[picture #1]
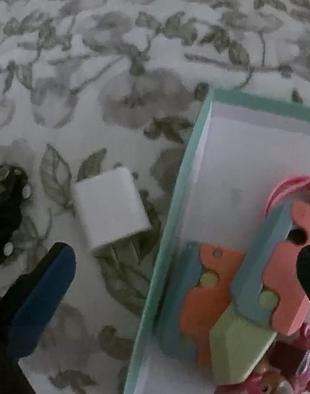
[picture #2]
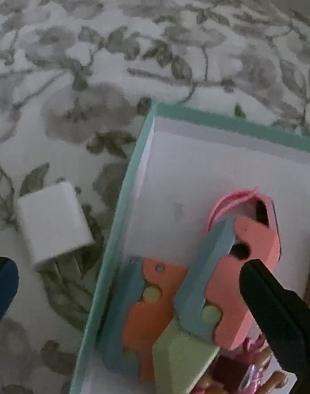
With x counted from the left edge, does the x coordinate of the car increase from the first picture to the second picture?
No.
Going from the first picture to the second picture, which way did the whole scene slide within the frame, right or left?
Left.
